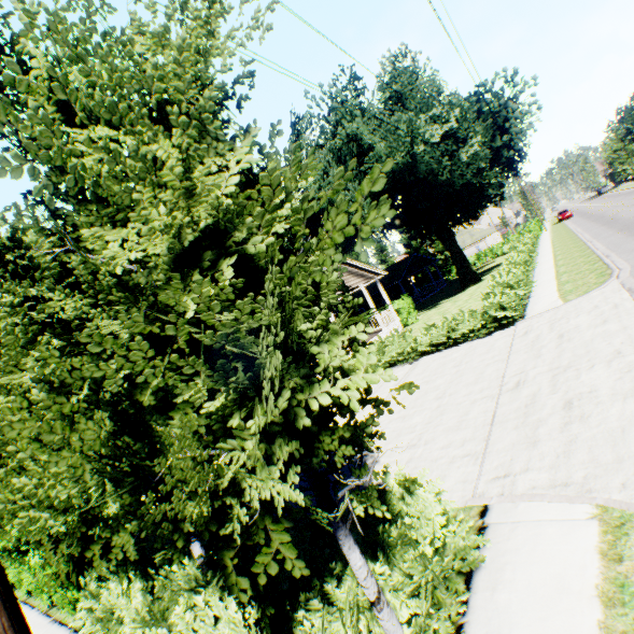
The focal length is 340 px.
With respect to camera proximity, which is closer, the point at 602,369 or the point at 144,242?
the point at 144,242

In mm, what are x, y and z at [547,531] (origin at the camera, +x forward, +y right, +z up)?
(4285, 2752, -2555)

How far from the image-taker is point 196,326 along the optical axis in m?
2.71

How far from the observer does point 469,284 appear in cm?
3276

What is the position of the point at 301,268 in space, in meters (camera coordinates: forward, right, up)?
(2.17, -0.10, 0.31)

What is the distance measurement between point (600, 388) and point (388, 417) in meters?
5.46

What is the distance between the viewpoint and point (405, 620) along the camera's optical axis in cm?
358

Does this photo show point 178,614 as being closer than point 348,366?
No

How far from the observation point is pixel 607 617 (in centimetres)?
320

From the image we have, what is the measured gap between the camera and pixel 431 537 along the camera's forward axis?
4422 mm

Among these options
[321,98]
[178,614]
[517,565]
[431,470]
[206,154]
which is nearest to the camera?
[206,154]

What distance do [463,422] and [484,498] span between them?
9.62 ft

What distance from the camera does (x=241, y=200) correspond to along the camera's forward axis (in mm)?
2458

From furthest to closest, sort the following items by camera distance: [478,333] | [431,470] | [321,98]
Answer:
[321,98], [478,333], [431,470]

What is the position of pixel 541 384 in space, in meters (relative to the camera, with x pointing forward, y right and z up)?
(7.91, 5.03, -1.50)

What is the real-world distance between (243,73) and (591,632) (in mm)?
6088

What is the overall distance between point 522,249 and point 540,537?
29766 millimetres

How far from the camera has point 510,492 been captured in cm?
526

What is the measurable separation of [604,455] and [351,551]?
4.09m

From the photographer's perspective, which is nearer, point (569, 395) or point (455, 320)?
point (569, 395)

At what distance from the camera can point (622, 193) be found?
50.8 meters

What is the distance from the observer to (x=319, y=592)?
3982 mm

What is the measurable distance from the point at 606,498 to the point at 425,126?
24726 millimetres
